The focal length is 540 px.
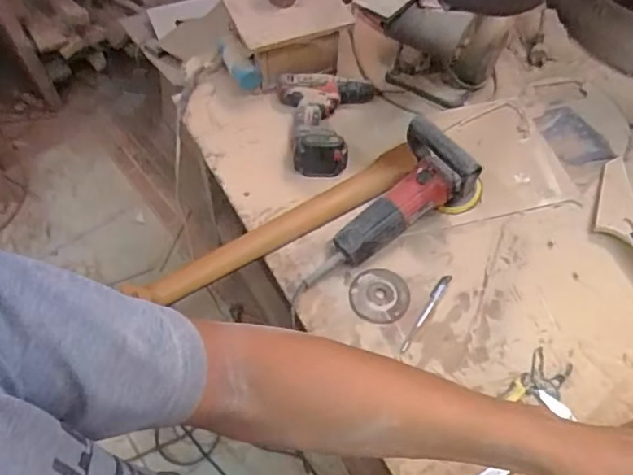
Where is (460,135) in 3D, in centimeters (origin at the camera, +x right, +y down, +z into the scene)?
(25.7, -18.2, 96.5)

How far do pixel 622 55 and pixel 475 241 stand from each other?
1.722 feet

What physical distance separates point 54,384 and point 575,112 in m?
0.996

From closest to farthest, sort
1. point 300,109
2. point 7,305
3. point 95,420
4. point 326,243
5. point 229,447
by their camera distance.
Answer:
point 7,305 → point 95,420 → point 326,243 → point 300,109 → point 229,447

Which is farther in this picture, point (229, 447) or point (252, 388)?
point (229, 447)

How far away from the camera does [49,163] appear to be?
177.2 centimetres

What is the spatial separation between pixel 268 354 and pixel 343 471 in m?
1.050

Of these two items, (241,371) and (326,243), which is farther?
(326,243)

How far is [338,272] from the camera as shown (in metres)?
0.814

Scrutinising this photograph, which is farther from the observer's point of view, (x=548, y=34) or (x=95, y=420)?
(x=548, y=34)

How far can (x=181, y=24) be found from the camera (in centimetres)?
155.9

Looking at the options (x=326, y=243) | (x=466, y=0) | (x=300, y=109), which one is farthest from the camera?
(x=300, y=109)

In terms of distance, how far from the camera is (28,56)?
5.487 ft

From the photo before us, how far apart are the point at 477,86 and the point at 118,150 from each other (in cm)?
133.9

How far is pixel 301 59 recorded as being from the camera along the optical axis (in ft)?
3.257

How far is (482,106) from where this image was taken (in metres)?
1.008

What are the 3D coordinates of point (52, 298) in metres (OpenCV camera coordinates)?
(-0.137, 0.032, 0.282)

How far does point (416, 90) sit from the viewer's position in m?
1.005

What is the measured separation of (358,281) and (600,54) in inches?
27.44

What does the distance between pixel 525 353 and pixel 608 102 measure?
1.794 feet

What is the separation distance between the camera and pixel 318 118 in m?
0.949

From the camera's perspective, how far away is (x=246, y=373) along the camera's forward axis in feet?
1.159

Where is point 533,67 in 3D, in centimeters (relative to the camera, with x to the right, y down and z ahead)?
(42.6, -33.5, 106.4)
